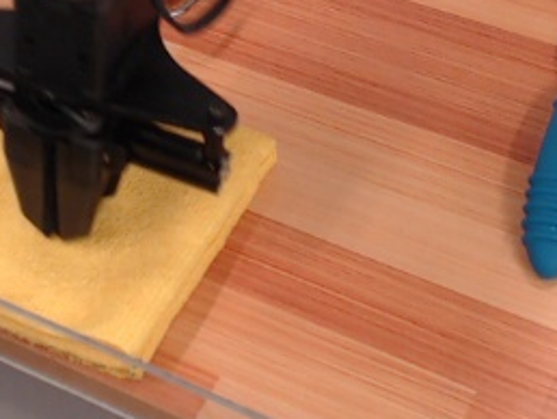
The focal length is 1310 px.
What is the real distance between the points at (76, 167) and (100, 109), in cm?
2.1
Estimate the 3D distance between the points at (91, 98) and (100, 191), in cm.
3.6
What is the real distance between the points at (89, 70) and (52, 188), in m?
0.07
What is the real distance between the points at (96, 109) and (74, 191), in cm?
3.1
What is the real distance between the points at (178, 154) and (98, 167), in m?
0.03
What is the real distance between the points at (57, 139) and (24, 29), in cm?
6.0
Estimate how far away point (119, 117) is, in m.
0.39
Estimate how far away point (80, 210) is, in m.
0.41
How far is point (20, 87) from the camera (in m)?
0.40
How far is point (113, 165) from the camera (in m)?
0.40
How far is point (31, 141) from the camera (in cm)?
39.8
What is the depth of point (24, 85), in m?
0.40
